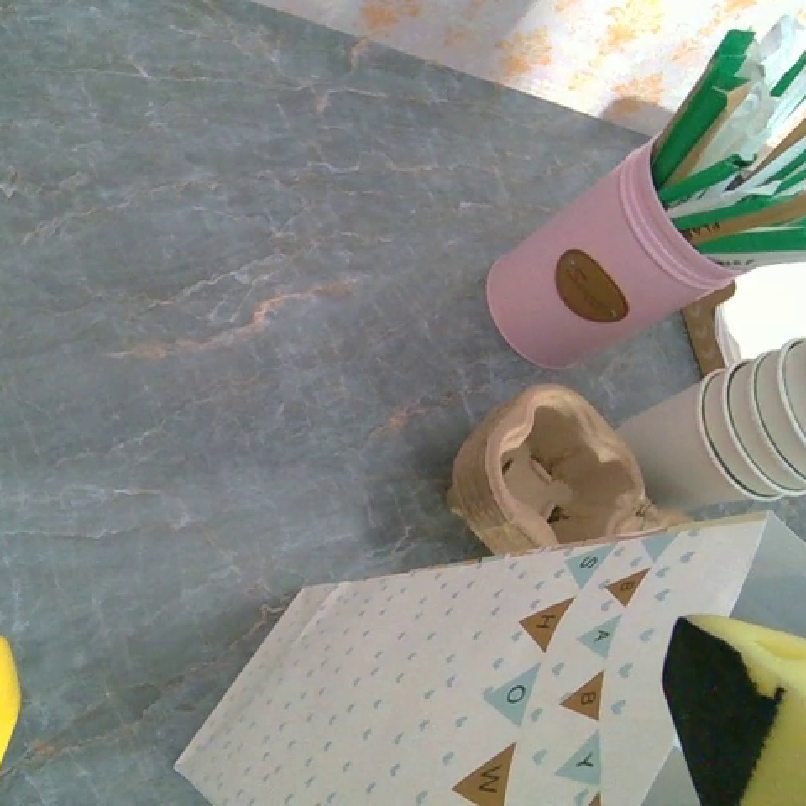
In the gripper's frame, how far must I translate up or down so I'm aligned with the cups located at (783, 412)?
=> It's 87 mm down.
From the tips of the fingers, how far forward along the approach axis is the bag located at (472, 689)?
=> 55 mm ahead.
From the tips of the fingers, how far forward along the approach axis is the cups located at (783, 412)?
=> 255 mm ahead.
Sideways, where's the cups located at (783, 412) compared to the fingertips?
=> Maybe 243 mm right.
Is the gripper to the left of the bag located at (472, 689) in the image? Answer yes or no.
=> yes
